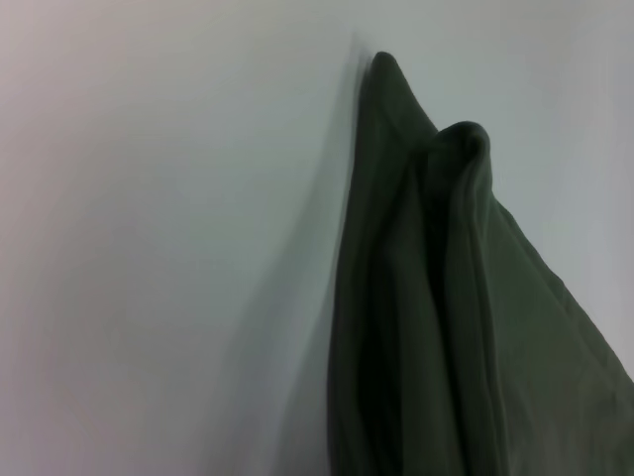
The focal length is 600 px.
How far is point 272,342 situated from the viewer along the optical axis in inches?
6.68

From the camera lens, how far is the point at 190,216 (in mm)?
149

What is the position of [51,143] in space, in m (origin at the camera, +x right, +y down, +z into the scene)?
(-0.052, -0.020, 0.122)

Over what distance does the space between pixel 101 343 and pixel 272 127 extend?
0.269 feet

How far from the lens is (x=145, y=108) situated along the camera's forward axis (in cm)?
14.1

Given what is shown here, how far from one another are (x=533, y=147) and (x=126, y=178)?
0.306 meters

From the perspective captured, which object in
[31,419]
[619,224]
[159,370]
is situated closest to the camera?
[31,419]

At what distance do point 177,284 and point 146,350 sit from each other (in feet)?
0.057

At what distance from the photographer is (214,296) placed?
0.504 ft

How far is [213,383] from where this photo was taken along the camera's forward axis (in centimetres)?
15.1

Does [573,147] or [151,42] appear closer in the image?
[151,42]

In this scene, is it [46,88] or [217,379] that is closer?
[46,88]

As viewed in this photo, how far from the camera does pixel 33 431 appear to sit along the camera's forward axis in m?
0.114

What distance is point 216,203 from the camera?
157mm

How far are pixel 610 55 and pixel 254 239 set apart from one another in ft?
1.853

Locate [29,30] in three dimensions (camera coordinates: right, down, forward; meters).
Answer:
(-0.055, -0.042, 0.120)

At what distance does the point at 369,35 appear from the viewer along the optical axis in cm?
22.8

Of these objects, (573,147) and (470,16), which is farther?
(573,147)

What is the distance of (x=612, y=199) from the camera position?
556 millimetres

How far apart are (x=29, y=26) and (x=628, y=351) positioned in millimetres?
563

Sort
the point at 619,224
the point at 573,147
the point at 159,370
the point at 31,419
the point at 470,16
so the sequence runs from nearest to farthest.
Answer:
the point at 31,419 → the point at 159,370 → the point at 470,16 → the point at 573,147 → the point at 619,224

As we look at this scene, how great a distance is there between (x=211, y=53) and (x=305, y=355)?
0.090 meters

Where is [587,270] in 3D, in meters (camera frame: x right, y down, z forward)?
(0.209, 0.022, 0.458)
